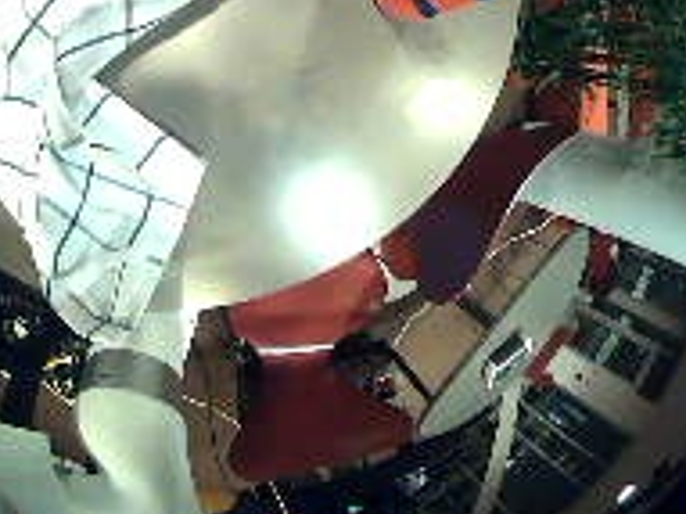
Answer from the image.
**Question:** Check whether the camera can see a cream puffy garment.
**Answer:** No

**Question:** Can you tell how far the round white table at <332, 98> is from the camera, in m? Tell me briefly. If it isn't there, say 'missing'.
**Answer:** Around 0.211 m.

